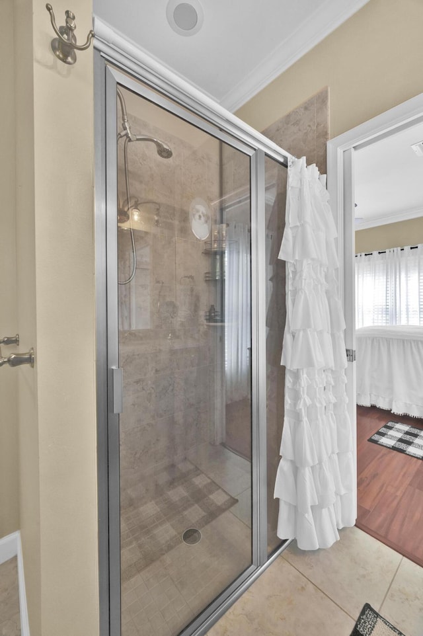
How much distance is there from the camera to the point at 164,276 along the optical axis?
1.01m

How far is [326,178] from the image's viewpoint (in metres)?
1.53

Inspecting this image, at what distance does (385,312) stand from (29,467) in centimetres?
605

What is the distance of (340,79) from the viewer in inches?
58.3

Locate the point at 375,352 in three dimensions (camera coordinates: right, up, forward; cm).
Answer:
(186, -39, 322)

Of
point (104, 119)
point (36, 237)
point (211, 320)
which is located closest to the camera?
point (36, 237)

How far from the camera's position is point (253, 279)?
1289mm

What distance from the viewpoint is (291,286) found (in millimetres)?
1330

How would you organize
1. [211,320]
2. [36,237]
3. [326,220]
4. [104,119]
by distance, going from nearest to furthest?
[36,237]
[104,119]
[211,320]
[326,220]

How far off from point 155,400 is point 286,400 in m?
0.64

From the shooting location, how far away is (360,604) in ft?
3.80

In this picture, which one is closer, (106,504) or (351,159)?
(106,504)

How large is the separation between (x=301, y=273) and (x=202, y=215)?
1.71 ft

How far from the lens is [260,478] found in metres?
1.30

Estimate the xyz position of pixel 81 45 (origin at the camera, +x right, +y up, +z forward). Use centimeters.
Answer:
(-35, 73, 76)

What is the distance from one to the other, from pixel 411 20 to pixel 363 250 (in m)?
5.05

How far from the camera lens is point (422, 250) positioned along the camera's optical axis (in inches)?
196

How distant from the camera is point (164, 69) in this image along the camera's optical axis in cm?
93

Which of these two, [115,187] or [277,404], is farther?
[277,404]

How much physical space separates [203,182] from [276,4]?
1145 mm

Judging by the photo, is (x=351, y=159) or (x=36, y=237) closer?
(x=36, y=237)

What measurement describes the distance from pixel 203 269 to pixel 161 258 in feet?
0.64

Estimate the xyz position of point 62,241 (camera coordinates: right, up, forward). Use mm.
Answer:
(-382, 196, 729)
